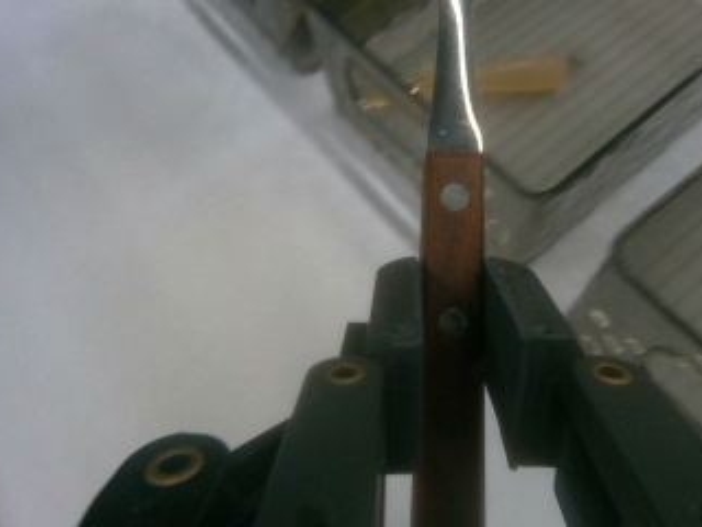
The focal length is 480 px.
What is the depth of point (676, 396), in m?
0.178
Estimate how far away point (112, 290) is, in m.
0.243
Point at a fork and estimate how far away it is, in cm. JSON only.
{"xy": [453, 220], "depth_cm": 8.6}
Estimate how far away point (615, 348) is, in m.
0.192
